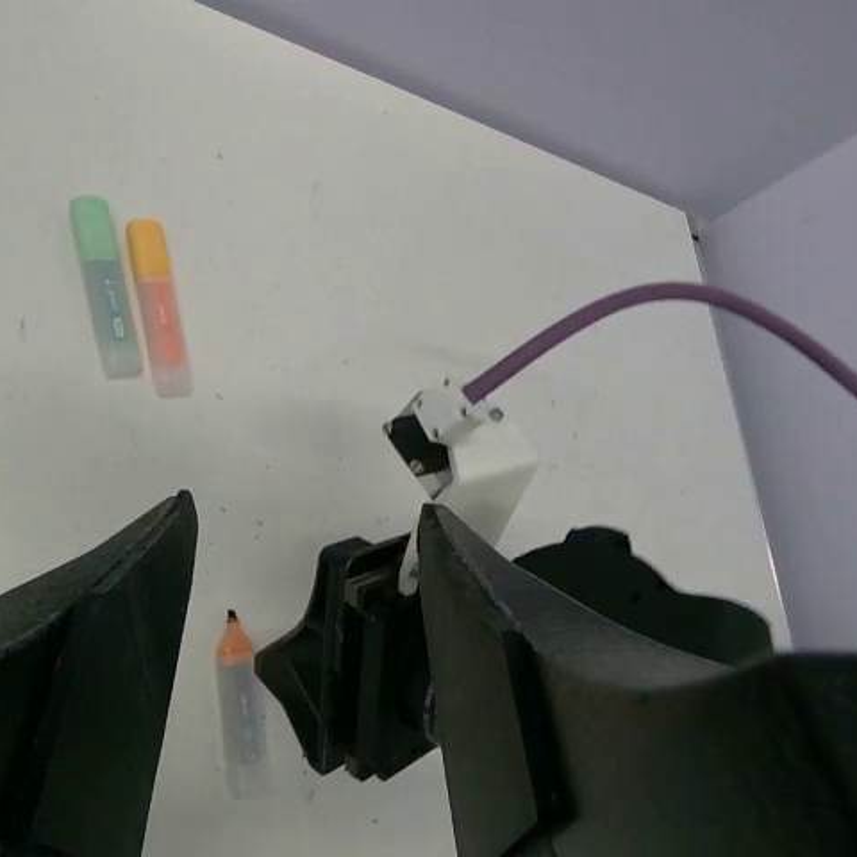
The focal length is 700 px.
Does a band rising from the image's bottom edge touch the orange pen at (168,361) before it touches the green pen at (93,227)? yes
Moving sideways, through which edge could the orange cap at (145,232) leave the frame after the shorter trip: right or left? left
For a person standing where the camera is and facing the same way, which hand, right or left, is nearer to the orange cap at (145,232)? left
With the camera held level facing south, which way from centre lies the orange pen at (168,361), west or east? east
